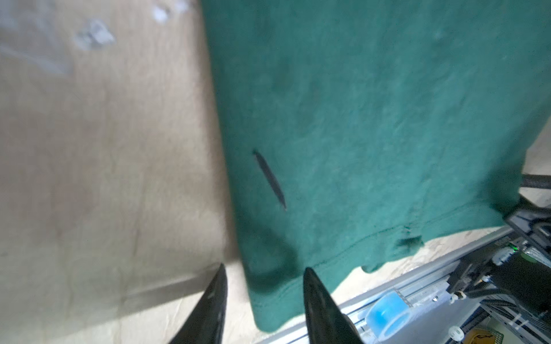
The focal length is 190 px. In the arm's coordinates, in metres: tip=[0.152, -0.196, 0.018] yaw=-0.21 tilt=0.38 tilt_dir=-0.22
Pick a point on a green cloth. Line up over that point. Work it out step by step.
Green cloth: at (389, 102)
Where the gripper would land: (259, 266)
Offset right in the picture ~ 0.056 m
Offset up in the picture ~ 0.074 m
Picture right, in the arm's axes = (cos(yaw), sin(yaw)) = (cos(-0.21), sin(-0.21)) = (0.978, -0.208)
Picture up, in the arm's axes = (-sin(yaw), cos(yaw)) = (0.208, 0.978)
Move = offset right * picture right + offset up * picture up = 0.056 * (0.978, -0.208) + 0.074 * (0.208, 0.978) = (0.070, 0.061) m
Goal = tip + move = (0.152, -0.196) + (0.070, 0.061) = (0.222, -0.135) m
Distance to move = sqrt(0.070**2 + 0.061**2) = 0.093 m
Lined up to begin with (within 0.02 m)? 0.093 >= 0.02, so no
